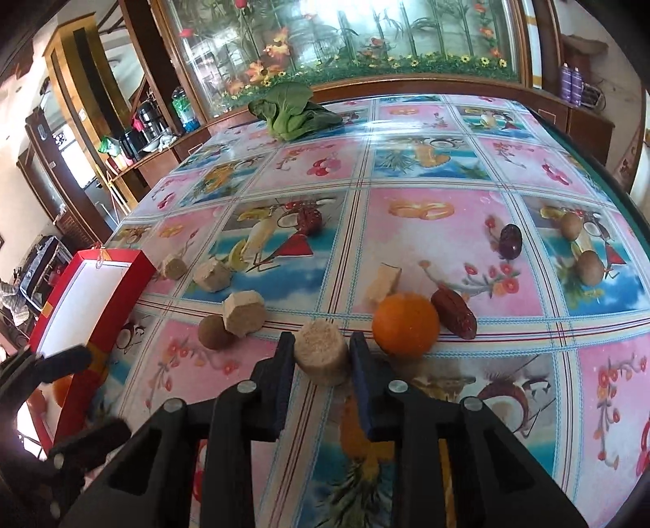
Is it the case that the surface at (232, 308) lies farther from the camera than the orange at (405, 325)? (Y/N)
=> Y.
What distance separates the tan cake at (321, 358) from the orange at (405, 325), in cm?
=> Straight line: 3.9 cm.
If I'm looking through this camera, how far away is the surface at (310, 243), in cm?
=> I'd say 18.9 cm.
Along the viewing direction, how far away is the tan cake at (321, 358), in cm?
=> Depth: 10.2 cm.
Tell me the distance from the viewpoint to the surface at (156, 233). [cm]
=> Looks like 29.0 cm.
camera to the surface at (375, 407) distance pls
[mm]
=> About 72 mm from the camera.
